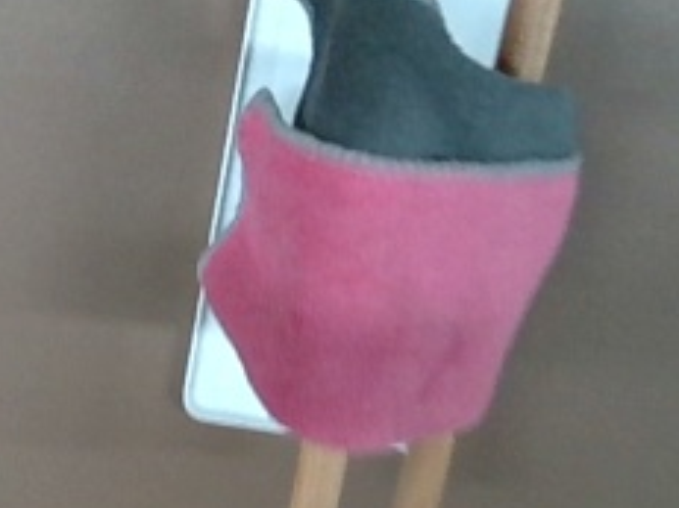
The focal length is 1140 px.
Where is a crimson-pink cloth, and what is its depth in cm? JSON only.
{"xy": [368, 280], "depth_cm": 32.1}
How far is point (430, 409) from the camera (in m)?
0.345
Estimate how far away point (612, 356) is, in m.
0.473
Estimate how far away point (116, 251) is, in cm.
46.3
